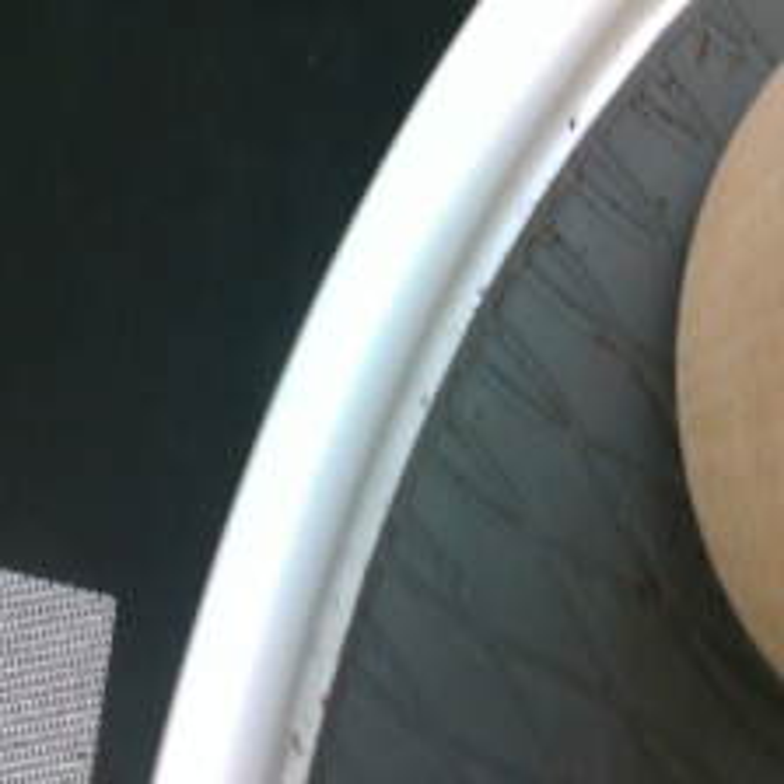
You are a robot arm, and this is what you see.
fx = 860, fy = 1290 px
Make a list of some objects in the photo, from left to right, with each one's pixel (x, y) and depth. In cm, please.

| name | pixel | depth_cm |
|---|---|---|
| gray woven fabric | [54, 638] | 28.3 |
| round tray with white rim | [519, 89] | 10.8 |
| round wooden object | [733, 295] | 8.5 |

